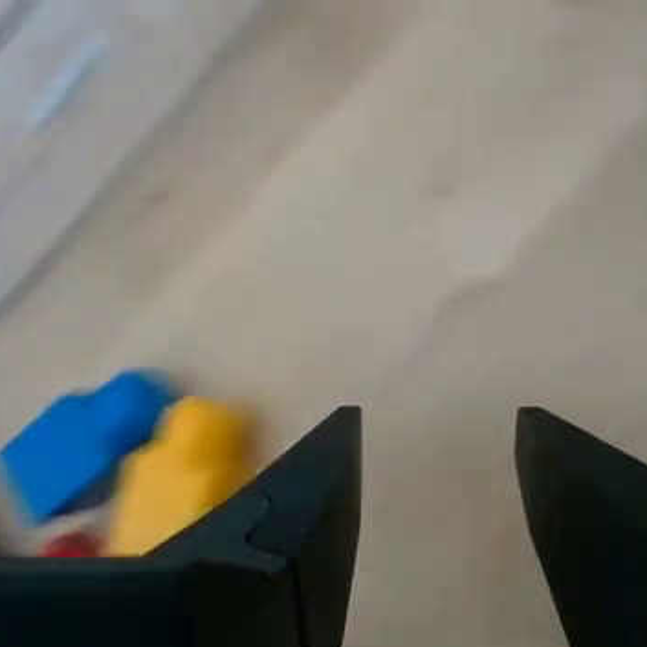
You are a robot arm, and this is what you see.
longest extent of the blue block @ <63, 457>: 6.3 cm
